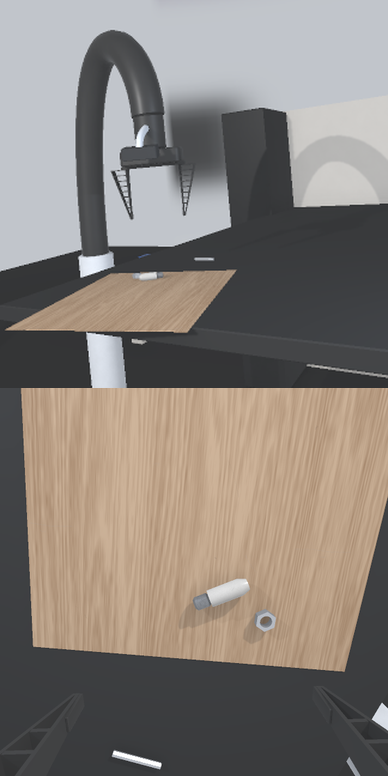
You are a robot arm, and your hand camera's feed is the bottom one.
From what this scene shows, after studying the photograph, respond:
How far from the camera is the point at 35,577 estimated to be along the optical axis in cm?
24.9

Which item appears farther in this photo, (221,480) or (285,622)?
(285,622)

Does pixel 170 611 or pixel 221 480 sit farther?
pixel 170 611

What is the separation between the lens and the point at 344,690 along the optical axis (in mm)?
279

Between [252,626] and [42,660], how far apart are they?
0.648 ft

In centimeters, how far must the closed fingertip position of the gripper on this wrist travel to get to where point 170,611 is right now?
12.8

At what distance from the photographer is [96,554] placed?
0.801 ft

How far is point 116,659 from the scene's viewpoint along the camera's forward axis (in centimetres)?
26.9

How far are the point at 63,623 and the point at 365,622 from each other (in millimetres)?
274

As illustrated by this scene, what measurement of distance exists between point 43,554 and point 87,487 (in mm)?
68

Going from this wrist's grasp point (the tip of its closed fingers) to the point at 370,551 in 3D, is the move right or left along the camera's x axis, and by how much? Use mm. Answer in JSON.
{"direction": "right", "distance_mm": 148}

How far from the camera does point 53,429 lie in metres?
0.220

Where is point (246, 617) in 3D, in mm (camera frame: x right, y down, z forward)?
(47, 31, 259)

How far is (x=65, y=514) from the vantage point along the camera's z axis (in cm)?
23.6

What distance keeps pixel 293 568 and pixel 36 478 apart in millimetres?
223

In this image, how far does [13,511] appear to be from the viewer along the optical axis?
23.6 cm

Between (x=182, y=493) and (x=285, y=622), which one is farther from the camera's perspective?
(x=285, y=622)

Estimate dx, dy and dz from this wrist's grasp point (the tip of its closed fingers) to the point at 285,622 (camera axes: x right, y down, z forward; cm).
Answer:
(8.1, -1.7, 12.6)

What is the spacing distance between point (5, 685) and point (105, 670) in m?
0.098

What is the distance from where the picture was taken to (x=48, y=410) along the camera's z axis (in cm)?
21.7

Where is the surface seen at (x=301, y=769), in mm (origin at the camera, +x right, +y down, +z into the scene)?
(113, 196, 302)

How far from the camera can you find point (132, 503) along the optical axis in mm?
234

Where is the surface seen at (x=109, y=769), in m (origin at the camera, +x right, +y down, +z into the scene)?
(-0.088, 0.195, 0.300)

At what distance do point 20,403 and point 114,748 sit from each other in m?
0.317
